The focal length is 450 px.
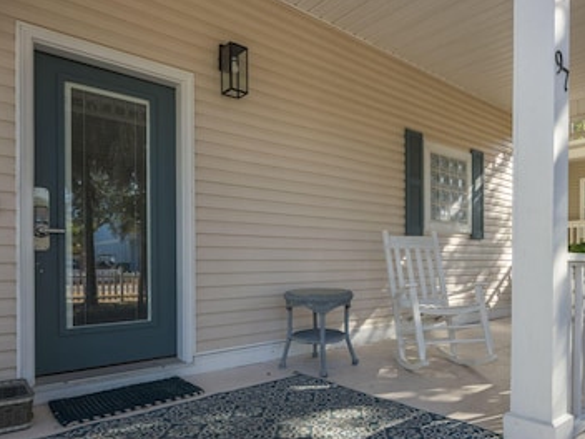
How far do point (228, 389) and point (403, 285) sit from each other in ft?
4.93

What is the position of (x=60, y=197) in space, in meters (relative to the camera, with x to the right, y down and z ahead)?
(-1.35, -0.11, 2.87)

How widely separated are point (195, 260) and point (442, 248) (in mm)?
2984

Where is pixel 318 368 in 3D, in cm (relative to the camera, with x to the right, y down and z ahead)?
(20, 110, 320)

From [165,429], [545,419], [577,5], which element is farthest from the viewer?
[577,5]

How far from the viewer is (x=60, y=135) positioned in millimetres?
2902

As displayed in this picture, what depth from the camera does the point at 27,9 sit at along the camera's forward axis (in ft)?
9.15

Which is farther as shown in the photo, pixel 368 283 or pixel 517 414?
pixel 368 283

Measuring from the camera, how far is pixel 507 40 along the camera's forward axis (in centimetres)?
413

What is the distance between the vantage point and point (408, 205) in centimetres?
463

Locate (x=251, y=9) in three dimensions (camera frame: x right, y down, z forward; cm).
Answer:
(-28, -156, 366)

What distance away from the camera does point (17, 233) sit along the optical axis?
262 cm

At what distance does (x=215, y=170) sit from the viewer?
336 centimetres

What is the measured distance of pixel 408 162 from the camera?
4688 mm

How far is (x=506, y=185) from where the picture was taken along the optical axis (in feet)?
19.7

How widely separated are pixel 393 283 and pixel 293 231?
93 cm

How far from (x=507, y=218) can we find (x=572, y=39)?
101 inches

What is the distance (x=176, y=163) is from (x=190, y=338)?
1.21 meters

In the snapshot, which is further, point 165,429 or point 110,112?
point 110,112

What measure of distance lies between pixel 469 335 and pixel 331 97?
2726 millimetres

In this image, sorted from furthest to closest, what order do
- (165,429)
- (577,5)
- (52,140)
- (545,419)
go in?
(577,5)
(52,140)
(165,429)
(545,419)

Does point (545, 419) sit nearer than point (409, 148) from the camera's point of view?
Yes

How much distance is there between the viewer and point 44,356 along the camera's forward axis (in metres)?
2.74
